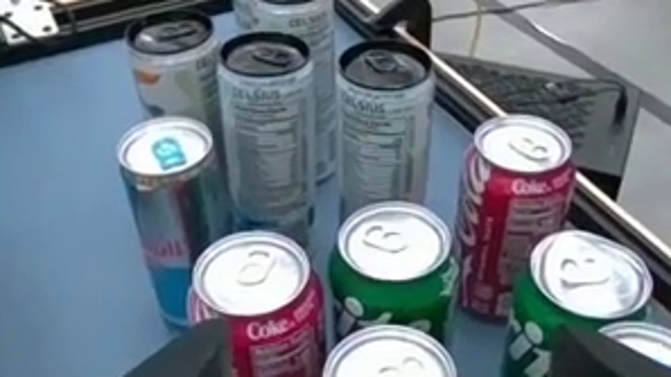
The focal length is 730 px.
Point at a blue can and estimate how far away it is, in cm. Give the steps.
Pixel: (172, 177)
Opposite edges: (137, 232), (229, 207)
Size in pixels = √((229 - 137)² + (232 - 207)²) = 95 px
Physical size ≈ 5.3 cm
Depth = focal length × physical size / size in pixels = 730 × 5.3 / 95 = 40.7 cm
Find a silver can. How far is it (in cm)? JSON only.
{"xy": [263, 75], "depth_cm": 41.4}
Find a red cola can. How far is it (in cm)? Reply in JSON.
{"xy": [254, 281], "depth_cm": 33.8}
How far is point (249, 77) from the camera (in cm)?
41.4
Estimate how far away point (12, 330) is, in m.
0.478
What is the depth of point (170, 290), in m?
0.443
